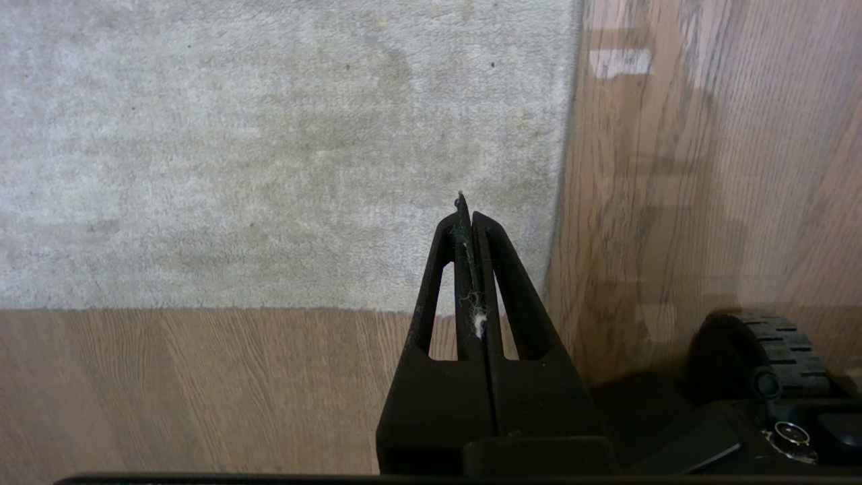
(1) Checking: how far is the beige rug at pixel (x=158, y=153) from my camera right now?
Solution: ~46.1 centimeters.
